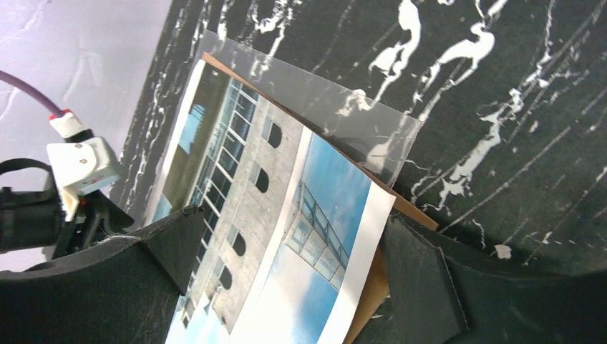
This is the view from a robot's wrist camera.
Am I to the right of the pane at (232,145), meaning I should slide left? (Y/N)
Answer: Y
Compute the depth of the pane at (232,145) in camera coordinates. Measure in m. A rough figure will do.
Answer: about 0.28 m
